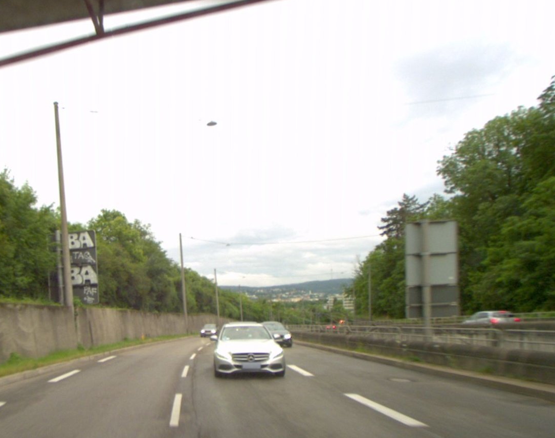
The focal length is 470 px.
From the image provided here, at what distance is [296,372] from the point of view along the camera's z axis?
568 inches

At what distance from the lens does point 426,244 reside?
1616 centimetres

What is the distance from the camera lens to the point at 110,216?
4836cm

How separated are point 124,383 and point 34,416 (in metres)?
4.35

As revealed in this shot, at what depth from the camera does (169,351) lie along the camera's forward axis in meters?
24.2

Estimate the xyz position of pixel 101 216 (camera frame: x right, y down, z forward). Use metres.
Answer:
(-18.49, -0.66, 47.26)

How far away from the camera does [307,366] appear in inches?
637

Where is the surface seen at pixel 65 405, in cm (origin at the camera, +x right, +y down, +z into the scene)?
(-401, 348, 783)

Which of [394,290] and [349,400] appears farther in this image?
[394,290]

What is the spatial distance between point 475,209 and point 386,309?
2190 centimetres

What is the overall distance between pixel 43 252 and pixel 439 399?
15937 mm

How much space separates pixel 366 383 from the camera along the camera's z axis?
12257 millimetres

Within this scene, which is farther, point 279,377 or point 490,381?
point 279,377

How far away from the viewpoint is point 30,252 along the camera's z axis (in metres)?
17.6

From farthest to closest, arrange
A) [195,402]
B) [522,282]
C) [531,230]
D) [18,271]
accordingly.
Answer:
[522,282] > [531,230] > [18,271] > [195,402]

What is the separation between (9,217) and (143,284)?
1930 centimetres

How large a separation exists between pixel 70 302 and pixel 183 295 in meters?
38.1

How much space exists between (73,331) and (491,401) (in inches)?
626

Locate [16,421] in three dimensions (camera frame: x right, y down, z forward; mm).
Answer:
(-4250, 3236, 6450)

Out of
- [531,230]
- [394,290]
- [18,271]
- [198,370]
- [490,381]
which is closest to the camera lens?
[490,381]

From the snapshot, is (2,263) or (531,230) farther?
(531,230)

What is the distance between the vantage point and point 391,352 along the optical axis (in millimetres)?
17091

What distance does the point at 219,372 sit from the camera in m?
12.7
